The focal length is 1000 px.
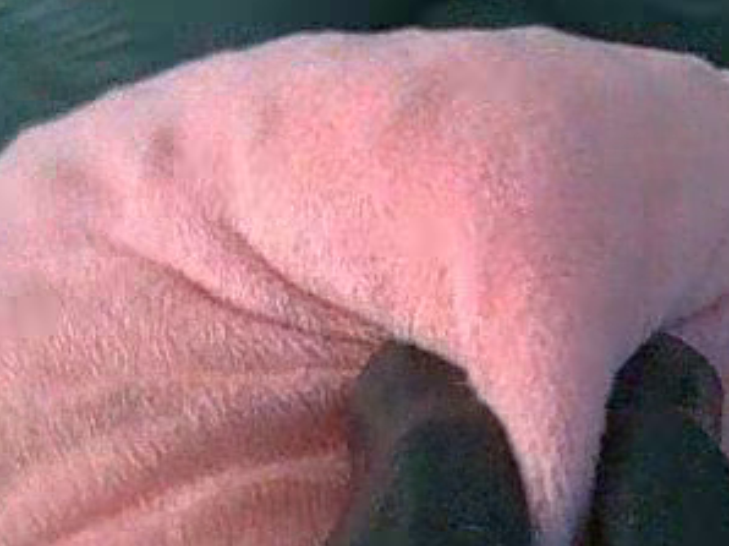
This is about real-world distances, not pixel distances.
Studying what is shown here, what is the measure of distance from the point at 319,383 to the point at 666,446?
4.4 centimetres

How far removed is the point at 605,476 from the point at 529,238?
23mm

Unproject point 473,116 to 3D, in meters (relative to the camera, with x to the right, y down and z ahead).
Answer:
(0.011, -0.015, 0.096)

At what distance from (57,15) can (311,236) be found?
0.519 m

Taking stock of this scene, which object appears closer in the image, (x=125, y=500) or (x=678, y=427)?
(x=678, y=427)

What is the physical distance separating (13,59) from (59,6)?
5.2 cm

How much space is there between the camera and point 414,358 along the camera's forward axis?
0.088 meters

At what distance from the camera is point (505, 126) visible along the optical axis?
0.094 meters

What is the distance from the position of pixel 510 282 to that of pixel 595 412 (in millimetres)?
14

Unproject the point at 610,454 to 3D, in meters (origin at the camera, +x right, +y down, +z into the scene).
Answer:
(0.018, 0.013, 0.070)

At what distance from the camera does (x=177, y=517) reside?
97 mm

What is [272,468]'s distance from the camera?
102mm

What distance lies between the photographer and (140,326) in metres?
0.111

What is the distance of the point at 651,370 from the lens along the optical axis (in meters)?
0.079

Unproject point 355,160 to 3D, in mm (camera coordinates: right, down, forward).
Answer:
(-1, -11, 102)

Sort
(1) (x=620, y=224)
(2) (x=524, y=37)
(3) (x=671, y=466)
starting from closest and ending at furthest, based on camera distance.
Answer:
(3) (x=671, y=466) < (1) (x=620, y=224) < (2) (x=524, y=37)

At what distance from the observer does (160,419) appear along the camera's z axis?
104 millimetres

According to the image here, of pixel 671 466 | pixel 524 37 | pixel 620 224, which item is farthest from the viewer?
pixel 524 37

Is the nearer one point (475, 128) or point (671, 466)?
point (671, 466)

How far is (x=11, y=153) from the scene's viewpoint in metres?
0.140

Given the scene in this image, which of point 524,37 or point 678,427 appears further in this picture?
point 524,37

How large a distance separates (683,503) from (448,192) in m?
0.038

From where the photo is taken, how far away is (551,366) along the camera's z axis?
0.075m
